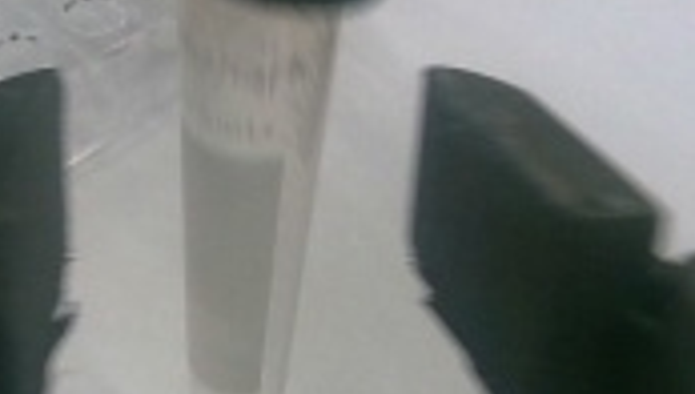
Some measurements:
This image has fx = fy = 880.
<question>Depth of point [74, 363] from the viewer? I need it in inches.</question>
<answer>7.4in.</answer>
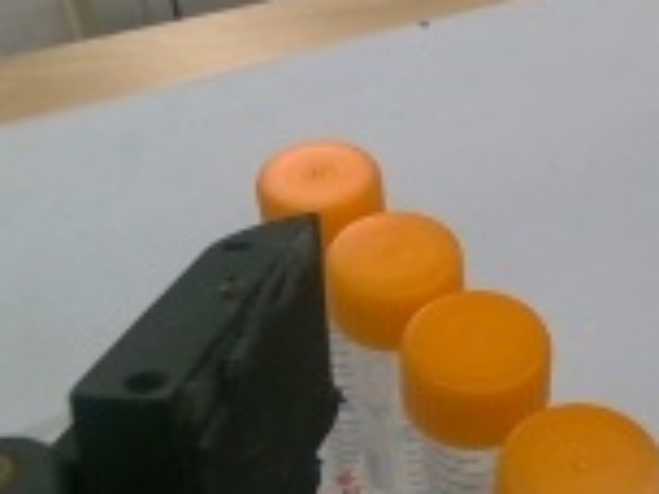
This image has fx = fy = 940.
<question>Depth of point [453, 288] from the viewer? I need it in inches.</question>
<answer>5.5in.</answer>
